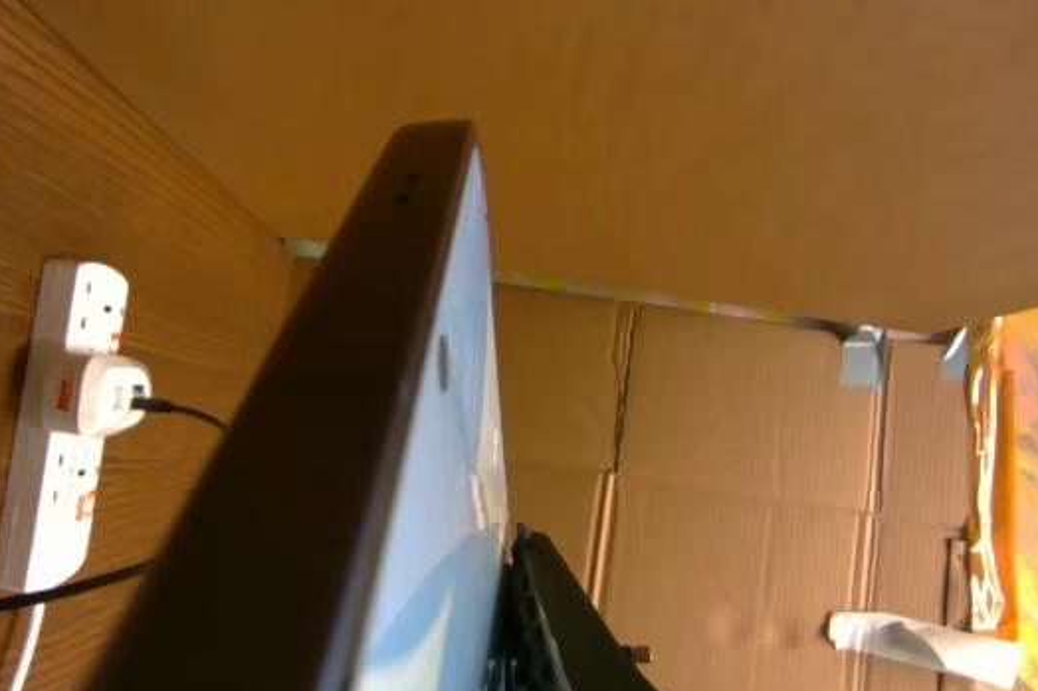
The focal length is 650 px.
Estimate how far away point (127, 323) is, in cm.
49.2
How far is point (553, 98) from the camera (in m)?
0.36
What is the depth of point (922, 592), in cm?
71.5
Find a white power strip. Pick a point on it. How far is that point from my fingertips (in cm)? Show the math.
Where the fingertips would meet: pixel (419, 569), depth: about 9.5 cm
White power strip: pixel (56, 458), depth: about 39.1 cm
Forward = object depth - fingertip depth = 39.1 - 9.5 = 29.6 cm
Right of the fingertips: about -22.5 cm
Down from the fingertips: about 3.8 cm
Straight-line distance = sqrt(forward^2 + right^2 + down^2) = sqrt(29.6^2 + (-22.5)^2 + 3.8^2) = 37.4 cm
